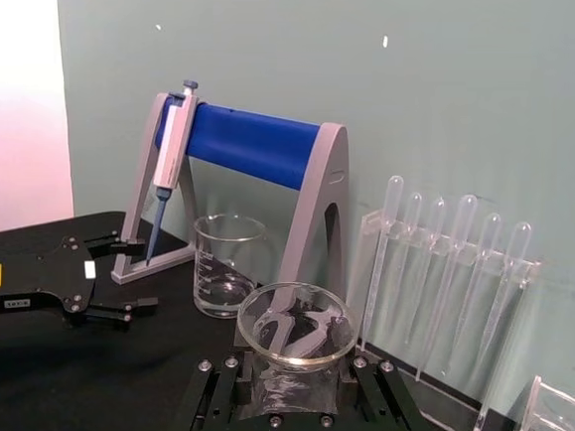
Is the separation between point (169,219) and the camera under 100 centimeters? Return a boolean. true
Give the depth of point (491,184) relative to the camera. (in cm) 38.3 centimeters
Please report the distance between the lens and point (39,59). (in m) 0.865 meters
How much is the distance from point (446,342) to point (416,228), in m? 0.151 meters
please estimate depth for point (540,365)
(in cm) 38.8 centimeters
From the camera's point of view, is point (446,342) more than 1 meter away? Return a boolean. false
